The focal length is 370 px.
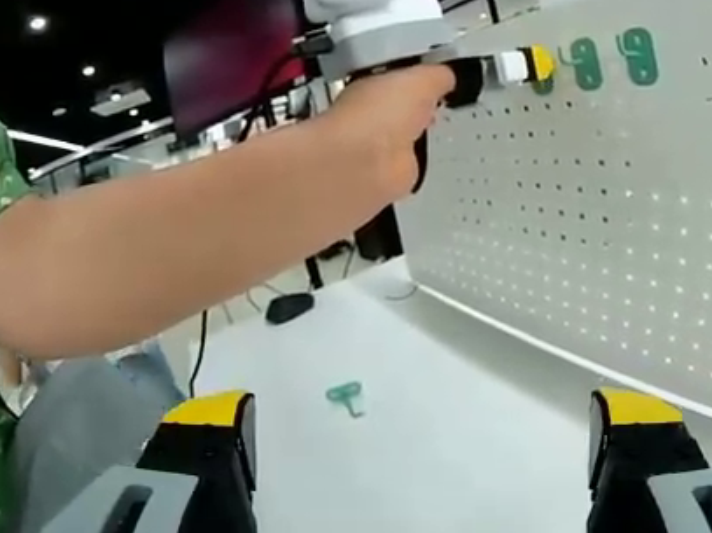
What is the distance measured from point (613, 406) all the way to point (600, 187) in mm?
246

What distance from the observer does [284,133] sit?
169mm

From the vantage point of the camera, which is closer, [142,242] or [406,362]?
[142,242]

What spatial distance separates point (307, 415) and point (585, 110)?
43.4 centimetres

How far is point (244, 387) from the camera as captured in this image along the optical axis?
503 millimetres

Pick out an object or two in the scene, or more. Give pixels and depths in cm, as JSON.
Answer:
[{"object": "loose green hook", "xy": [347, 399], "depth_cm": 42.7}, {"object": "white table", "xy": [452, 509], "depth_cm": 25.3}]

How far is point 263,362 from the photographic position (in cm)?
55.7

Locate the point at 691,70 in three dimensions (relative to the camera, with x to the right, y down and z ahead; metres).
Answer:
(0.219, -0.127, 0.142)

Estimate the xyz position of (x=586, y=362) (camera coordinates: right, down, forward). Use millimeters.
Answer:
(249, 115, 344)

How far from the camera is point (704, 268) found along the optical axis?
18.9 centimetres

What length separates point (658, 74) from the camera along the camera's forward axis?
0.168 metres

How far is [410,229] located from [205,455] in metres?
0.553

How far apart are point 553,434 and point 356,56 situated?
34.7 centimetres

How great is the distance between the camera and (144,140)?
5.276 meters

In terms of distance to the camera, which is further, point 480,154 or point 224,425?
point 480,154

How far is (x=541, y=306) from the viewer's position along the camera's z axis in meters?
0.386

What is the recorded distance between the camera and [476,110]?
0.362 metres

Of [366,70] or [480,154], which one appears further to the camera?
[480,154]
